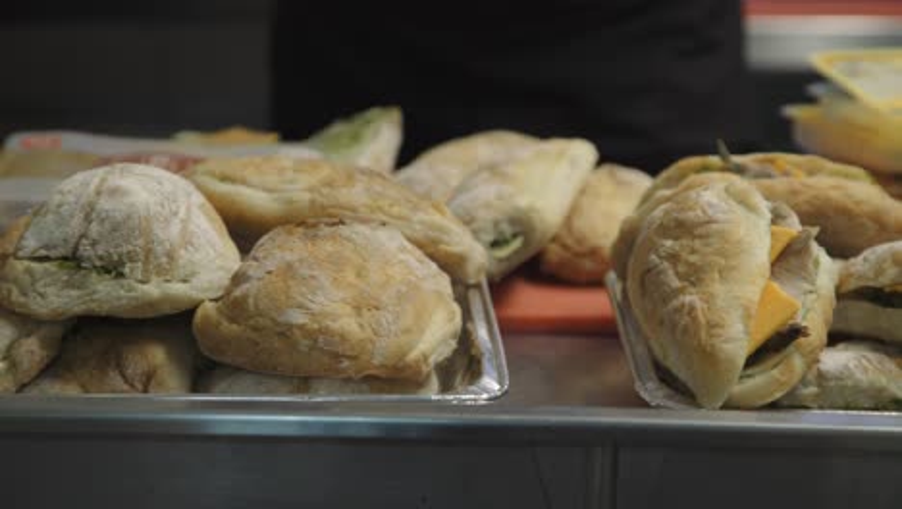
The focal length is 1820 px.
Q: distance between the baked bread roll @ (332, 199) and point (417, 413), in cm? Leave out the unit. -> 15.3
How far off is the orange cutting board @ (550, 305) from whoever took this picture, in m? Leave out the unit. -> 1.012
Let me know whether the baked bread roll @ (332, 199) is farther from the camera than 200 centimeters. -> Nope.
